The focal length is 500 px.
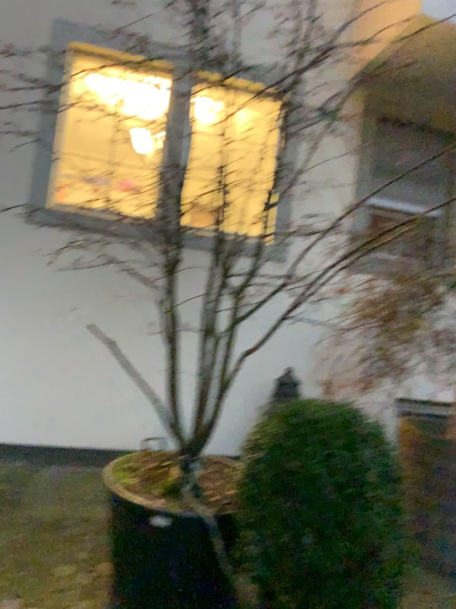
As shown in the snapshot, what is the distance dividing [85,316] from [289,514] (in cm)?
258

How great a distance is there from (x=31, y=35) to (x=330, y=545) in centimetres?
389

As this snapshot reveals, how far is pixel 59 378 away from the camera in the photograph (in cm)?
374

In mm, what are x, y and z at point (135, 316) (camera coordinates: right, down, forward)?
(-714, 144, 3920)

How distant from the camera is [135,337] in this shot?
392 cm

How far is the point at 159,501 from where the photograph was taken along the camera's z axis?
2.08m

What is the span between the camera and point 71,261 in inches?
146

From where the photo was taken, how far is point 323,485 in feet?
5.26

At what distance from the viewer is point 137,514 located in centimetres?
211

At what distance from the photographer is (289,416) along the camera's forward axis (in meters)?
1.73

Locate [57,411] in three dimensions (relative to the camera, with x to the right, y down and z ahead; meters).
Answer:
(-1.26, 0.84, 3.73)

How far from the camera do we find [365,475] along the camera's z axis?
1.59 m

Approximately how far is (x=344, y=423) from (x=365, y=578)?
0.47m

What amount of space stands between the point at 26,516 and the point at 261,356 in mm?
1898

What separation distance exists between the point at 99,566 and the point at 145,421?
1.59 metres

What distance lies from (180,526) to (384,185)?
119 inches

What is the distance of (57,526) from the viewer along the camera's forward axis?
8.67ft

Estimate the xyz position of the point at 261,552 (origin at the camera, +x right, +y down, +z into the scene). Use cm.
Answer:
(11, 83, 166)
